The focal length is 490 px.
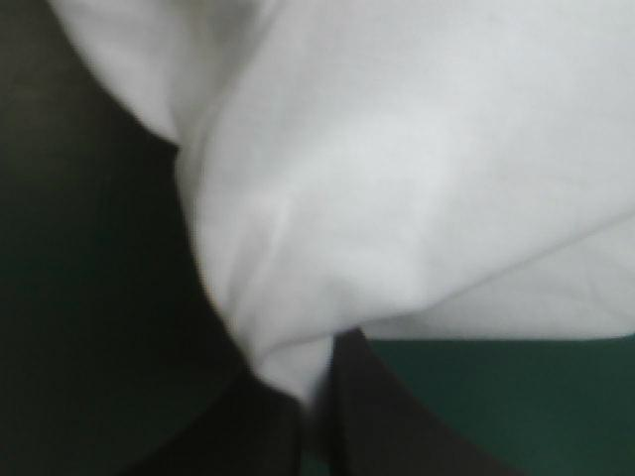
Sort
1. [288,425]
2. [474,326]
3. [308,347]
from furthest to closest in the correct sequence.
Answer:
[474,326], [308,347], [288,425]

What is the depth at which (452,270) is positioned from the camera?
0.347 ft

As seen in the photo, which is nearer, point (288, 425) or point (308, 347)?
point (288, 425)

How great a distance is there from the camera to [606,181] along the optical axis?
10.7 centimetres

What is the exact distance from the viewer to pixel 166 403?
125 mm

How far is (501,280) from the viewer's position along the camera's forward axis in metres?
0.12

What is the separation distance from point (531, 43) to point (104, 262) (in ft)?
0.33

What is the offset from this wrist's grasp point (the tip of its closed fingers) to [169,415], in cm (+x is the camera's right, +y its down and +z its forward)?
(-3.8, 2.0, 0.6)

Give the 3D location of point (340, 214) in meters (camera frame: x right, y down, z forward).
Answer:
(0.005, 0.000, 0.098)

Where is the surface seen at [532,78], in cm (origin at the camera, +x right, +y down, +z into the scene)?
(4.5, -2.8, 10.1)

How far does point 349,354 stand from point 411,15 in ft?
0.21

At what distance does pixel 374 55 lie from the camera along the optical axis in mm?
94

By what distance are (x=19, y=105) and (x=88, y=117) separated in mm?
13

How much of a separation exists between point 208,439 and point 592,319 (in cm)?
10.1

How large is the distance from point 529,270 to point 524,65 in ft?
0.15

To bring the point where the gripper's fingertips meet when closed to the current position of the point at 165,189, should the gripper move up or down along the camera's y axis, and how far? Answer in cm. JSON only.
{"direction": "up", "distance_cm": 3.7}

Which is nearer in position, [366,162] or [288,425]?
[288,425]

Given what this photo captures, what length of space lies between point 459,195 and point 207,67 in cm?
5.7

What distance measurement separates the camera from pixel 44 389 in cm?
12.2

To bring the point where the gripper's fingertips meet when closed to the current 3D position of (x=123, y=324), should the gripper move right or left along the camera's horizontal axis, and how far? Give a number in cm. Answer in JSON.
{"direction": "left", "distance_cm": 4.6}

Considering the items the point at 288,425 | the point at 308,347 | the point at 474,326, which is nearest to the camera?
the point at 288,425

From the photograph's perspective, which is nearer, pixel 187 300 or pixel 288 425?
pixel 288 425

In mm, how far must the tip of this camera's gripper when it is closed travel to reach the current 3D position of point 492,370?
45

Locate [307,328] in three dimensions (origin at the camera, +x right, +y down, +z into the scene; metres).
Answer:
(-0.001, 0.021, 0.091)

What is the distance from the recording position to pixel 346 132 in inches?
3.80

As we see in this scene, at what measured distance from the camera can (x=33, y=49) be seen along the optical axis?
9.3cm

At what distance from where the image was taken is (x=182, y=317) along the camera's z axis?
116 millimetres
